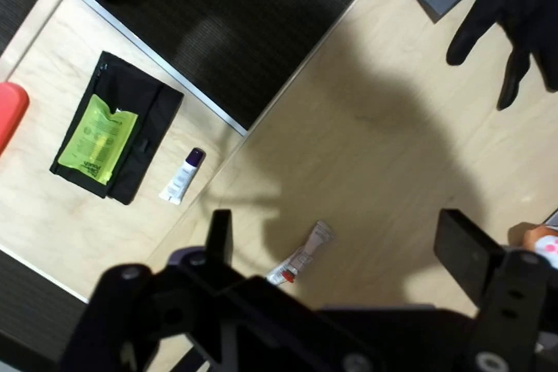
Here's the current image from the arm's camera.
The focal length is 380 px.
In top-left-origin pixel coordinates, would checking whether the y of the black pouch at [131, 92] exceeds the y of the green pouch at [94, 148] return true?
no
If this photo were printed on thin paper, held up to a light and viewed from the back, on which side would the black pouch at [131, 92] be: left or right?
right
Would making a life-size cutout of the black pouch at [131, 92] as large as the green pouch at [94, 148] really is require scaling it up?
no
